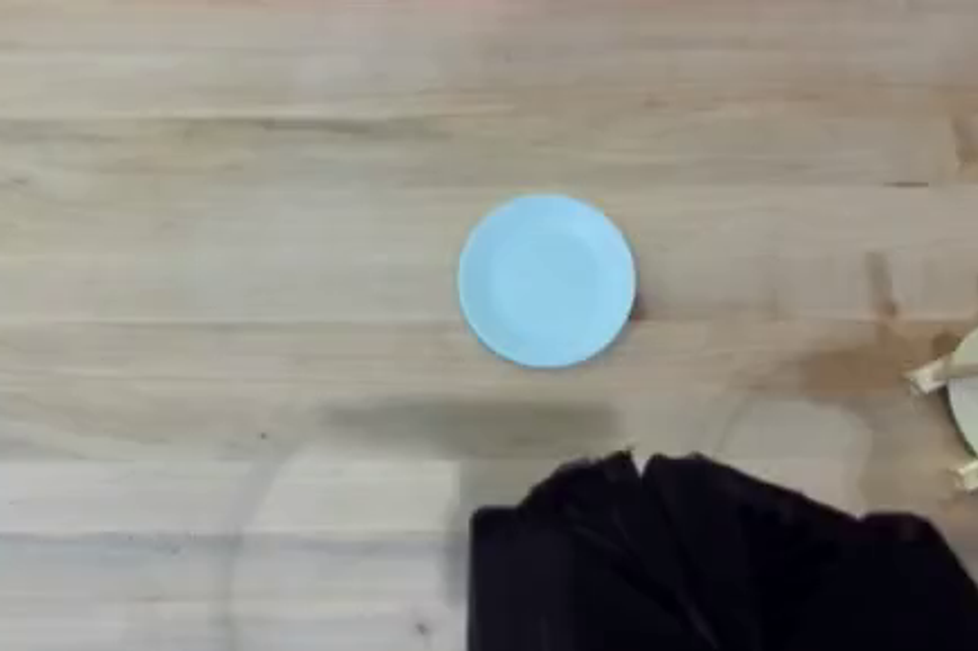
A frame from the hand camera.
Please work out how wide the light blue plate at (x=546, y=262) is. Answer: approx. 11.4 centimetres
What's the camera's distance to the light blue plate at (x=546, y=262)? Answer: approx. 53.6 centimetres
